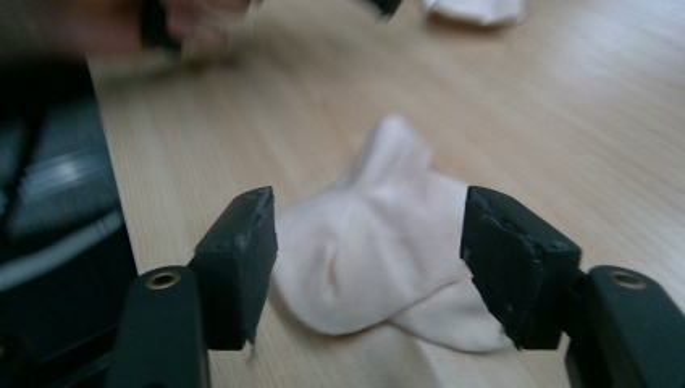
<question>Give the depth of point 170,112 relative to the camera.</question>
<answer>0.222 m</answer>
<question>If I'm looking through this camera, how far away is point 92,18?</question>
<answer>0.211 m</answer>
<question>If I'm looking through this camera, how far away is point 414,162?</question>
<answer>0.193 m</answer>
<question>what is distance of point 188,105 to the camera</question>
<answer>0.226 m</answer>
